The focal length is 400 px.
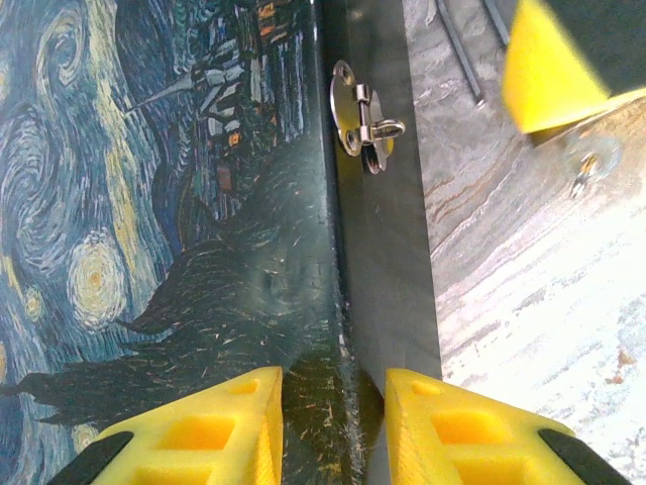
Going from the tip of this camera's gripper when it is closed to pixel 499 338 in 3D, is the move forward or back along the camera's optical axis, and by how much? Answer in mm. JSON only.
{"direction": "forward", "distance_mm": 55}

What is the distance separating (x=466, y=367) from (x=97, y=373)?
0.425 feet

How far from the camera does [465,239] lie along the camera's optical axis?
0.15 metres

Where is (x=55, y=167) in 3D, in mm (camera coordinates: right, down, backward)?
(-93, -26, -133)

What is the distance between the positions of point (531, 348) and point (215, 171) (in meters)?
0.12

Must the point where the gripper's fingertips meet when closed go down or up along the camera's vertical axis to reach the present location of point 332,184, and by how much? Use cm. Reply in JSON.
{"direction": "up", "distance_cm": 4.7}

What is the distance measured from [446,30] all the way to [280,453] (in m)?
0.16

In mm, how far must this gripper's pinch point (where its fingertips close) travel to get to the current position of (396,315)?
28

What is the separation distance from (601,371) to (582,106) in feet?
0.30

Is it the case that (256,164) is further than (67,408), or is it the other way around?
(67,408)

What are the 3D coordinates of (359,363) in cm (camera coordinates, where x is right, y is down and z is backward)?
(0.7, 2.5, -8.2)

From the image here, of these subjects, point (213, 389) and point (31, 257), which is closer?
point (213, 389)

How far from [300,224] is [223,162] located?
2.8cm

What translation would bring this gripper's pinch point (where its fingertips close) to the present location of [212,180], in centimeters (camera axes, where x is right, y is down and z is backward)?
(-3.0, -5.1, -0.6)

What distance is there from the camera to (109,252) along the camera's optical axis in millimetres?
118

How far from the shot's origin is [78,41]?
127 millimetres

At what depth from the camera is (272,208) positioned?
9.0 centimetres

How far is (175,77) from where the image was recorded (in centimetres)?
10.6

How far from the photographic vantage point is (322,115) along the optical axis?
84 mm

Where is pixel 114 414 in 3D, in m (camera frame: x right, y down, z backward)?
(-0.064, 0.052, -0.118)

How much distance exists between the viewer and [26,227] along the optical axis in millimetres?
141

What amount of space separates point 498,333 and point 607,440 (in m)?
0.05

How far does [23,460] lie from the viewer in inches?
5.65

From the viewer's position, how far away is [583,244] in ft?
0.45

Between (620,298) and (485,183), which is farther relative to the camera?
(485,183)
